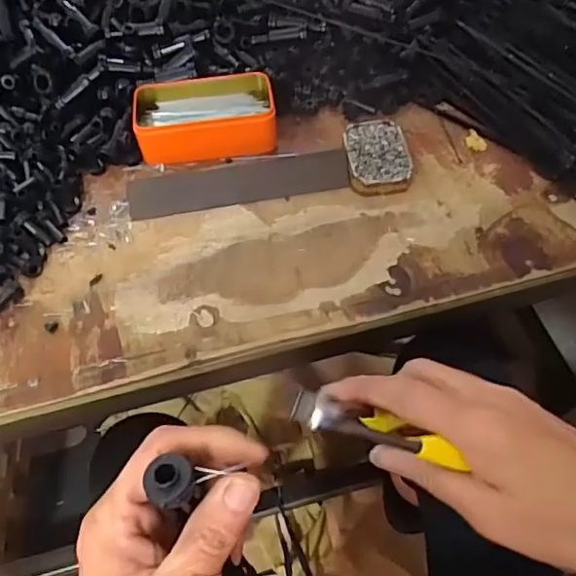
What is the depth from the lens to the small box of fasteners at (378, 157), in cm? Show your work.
Edges: (378, 119), (378, 194)
Actual span parallel to the image plane ≈ 7.7 cm
Span in pixels = 194 − 119 = 75 px
Focal length ≈ 550 px
Depth = focal length × actual span / span in pixels = 550 × 7.7 / 75 = 56.5 cm
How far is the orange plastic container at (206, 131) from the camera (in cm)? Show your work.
Edges: (132, 127), (276, 112)
Actual span parallel to the image plane ≈ 15.4 cm
Span in pixels = √((276 − 132)² + (127 − 112)²) = 145 px
Depth = focal length × actual span / span in pixels = 550 × 15.4 / 145 = 58.4 cm
